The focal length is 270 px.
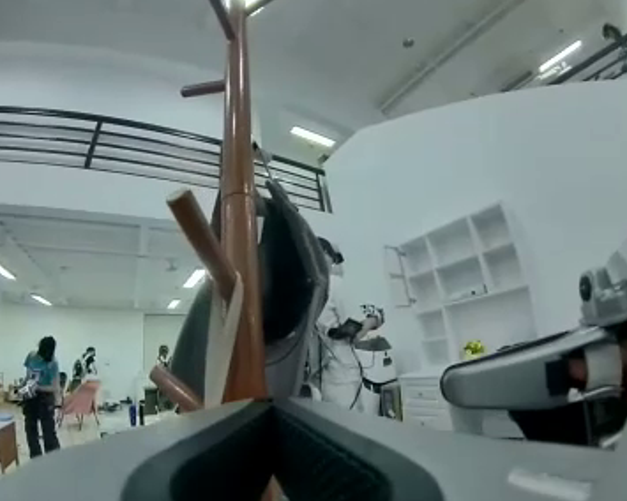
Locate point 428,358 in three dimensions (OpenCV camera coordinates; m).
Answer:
(0.996, 0.897, 2.131)

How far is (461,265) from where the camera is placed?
2096 mm

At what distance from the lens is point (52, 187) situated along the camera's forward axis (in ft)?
5.360

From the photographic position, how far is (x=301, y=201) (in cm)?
362.5

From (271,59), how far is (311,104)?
1.062 meters

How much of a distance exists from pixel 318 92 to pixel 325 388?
496.6 centimetres

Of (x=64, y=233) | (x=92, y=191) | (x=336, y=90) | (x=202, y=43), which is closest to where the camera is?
(x=92, y=191)

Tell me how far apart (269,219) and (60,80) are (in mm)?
4150

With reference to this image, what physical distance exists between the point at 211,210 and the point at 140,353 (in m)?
4.504

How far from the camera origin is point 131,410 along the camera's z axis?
154.7 cm

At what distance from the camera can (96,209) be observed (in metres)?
1.846

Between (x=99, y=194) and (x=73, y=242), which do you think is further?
(x=73, y=242)

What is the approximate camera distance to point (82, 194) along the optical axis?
1.794 metres

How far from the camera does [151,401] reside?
3.214m

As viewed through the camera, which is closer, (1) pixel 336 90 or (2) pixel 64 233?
(2) pixel 64 233

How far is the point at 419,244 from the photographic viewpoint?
7.847ft

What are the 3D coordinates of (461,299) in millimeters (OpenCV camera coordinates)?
(1149, 354, 1966)
